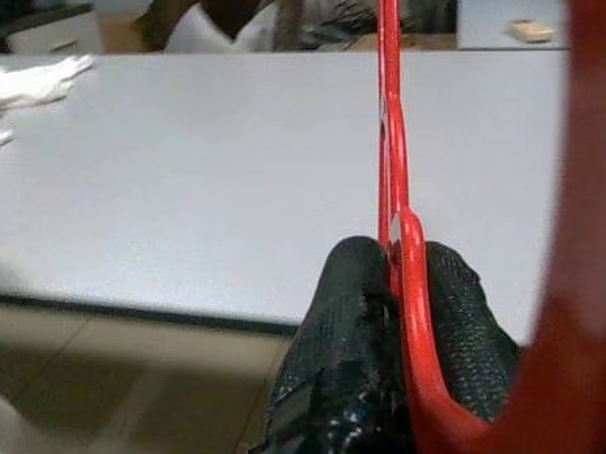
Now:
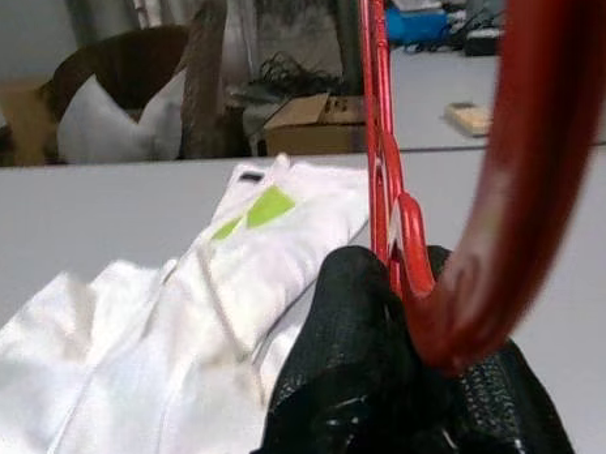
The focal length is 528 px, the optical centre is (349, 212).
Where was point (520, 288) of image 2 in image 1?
on the gripper
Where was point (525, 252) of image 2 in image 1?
on the gripper
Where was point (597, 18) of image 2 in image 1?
on the gripper
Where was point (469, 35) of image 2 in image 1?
out of view
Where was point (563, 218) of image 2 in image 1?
on the gripper
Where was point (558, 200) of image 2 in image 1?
on the gripper
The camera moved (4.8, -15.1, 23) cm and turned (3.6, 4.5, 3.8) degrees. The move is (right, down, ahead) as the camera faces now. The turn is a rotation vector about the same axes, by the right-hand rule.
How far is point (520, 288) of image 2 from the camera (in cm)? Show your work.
In image 1: it moves with the camera, so can't triangulate
Depth ≈ 5.4 cm
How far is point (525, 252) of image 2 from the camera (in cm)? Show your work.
In image 1: it moves with the camera, so can't triangulate
Depth ≈ 5.2 cm
